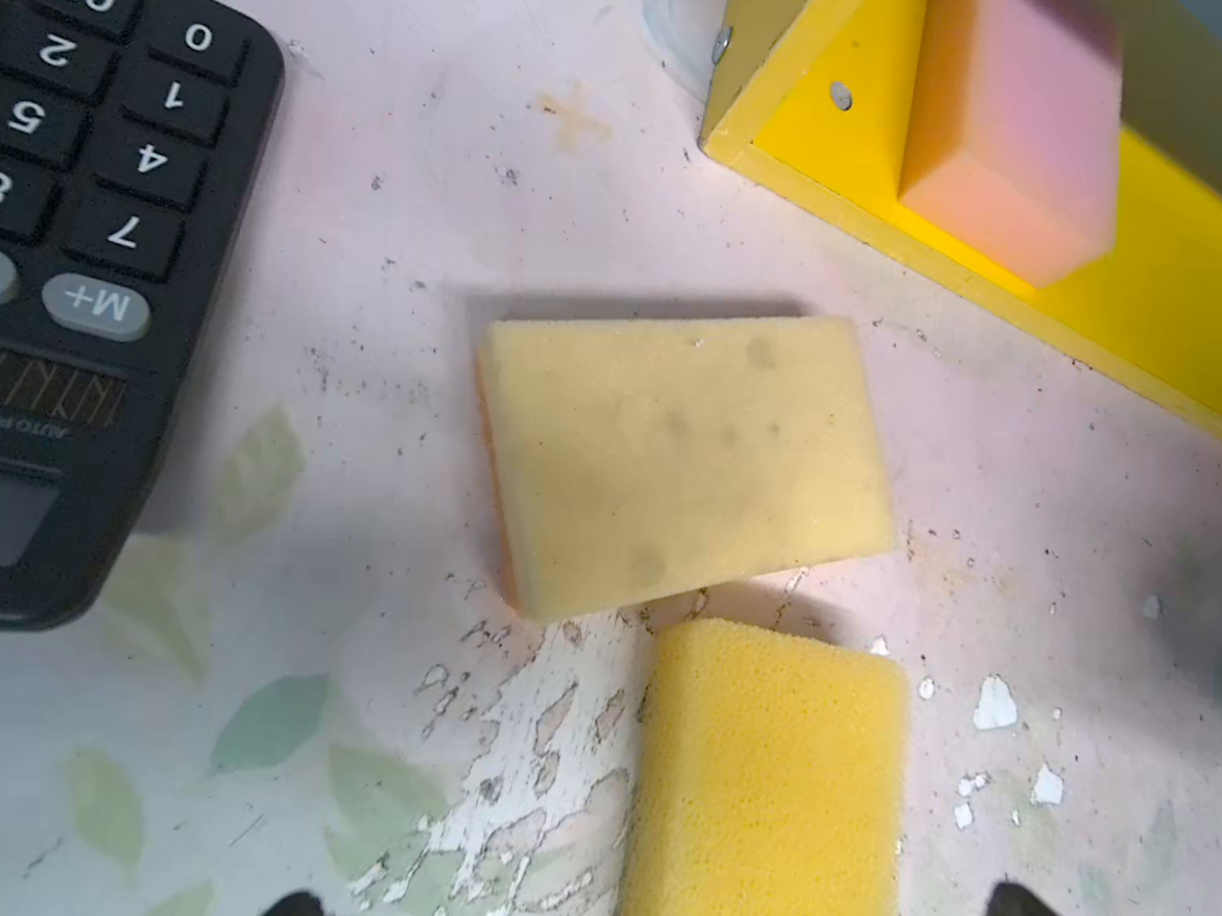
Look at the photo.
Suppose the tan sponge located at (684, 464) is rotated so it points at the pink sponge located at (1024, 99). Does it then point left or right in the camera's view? right
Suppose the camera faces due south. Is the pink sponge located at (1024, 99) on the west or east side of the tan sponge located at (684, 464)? west
